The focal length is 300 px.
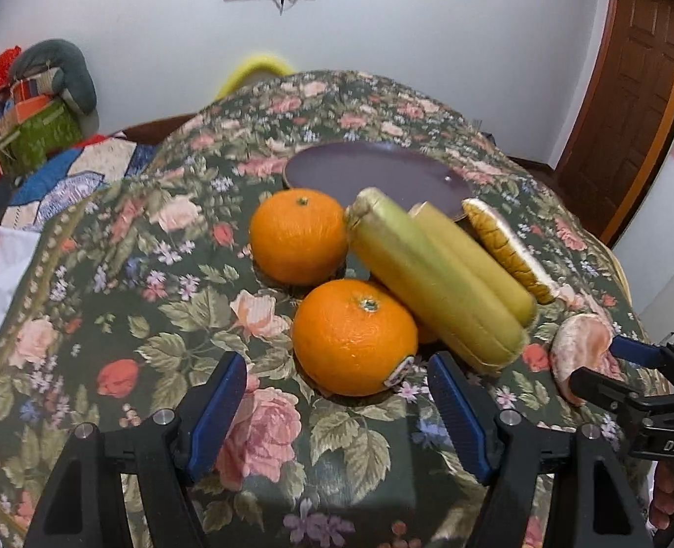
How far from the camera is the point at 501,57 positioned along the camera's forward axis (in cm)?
122.4

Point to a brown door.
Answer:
(632, 83)

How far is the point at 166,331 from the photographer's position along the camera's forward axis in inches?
5.69

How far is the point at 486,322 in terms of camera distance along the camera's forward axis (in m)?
0.128

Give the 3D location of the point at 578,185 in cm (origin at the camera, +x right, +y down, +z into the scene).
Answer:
(175.3, -65.0, 161.4)

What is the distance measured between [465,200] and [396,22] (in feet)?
4.639

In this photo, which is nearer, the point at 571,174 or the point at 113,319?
the point at 113,319

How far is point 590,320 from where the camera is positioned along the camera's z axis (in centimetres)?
16.7

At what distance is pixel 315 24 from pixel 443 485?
154.8cm

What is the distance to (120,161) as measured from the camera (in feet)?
2.127

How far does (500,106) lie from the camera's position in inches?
58.75

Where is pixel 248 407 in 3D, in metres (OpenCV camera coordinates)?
(-0.042, 0.063, 0.130)

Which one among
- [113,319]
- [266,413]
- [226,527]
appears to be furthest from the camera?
[113,319]

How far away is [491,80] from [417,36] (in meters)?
0.552

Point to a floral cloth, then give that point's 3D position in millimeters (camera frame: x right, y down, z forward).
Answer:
[140,280], at (-127, 4, 166)

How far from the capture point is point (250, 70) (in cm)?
112.4

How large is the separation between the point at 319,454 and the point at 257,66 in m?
1.481

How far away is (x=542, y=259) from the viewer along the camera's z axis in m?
0.247

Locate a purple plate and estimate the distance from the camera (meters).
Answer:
(376,172), 0.328 meters
